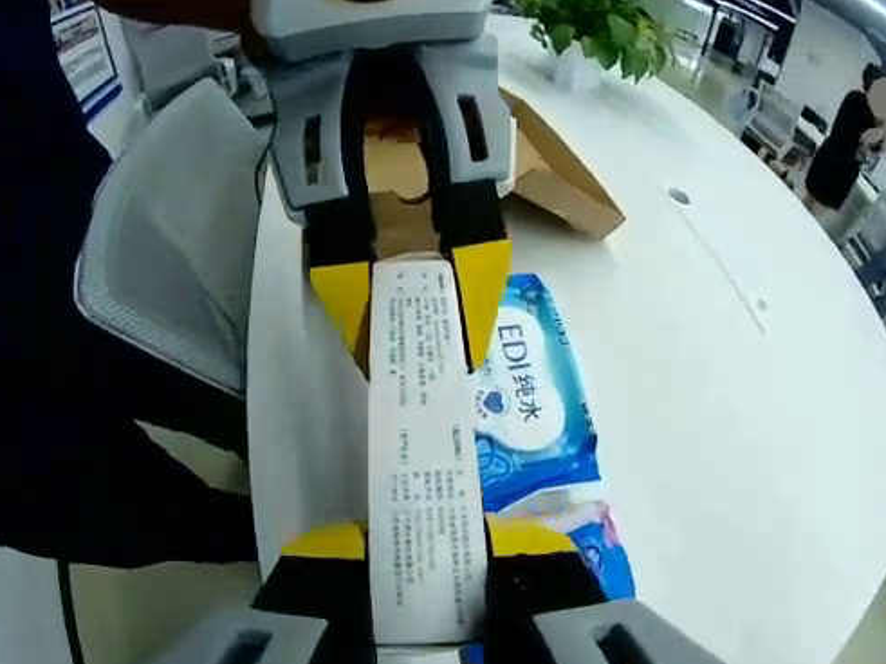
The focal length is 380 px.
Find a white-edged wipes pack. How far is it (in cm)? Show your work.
Pixel: (426, 468)
Opposite edges: (368, 455), (474, 448)
Size in pixels = sqrt((474 - 368)^2 + (455 - 448)^2) = 106 px
Real size ≈ 2.7 cm
Distance = focal length * real size / size in pixels = 380 * 2.7 / 106 = 9.7 cm
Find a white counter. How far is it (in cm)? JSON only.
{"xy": [715, 359], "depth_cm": 31.0}
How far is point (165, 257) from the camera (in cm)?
27.3
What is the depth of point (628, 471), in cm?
25.7
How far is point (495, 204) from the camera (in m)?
0.123
